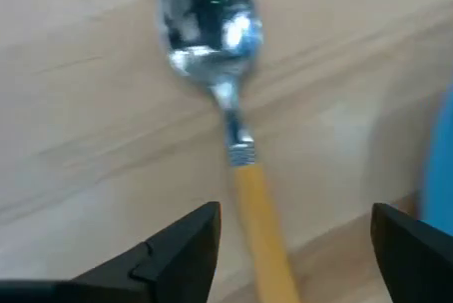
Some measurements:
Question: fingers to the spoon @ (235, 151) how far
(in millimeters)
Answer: 58 millimeters.

